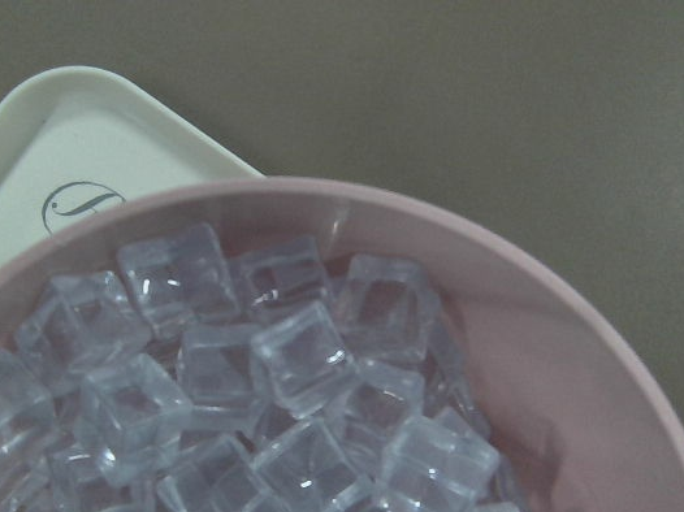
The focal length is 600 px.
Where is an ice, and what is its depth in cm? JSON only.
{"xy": [306, 360], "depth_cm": 15.8}
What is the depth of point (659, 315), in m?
0.231
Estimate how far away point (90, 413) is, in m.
0.149
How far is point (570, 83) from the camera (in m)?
0.235
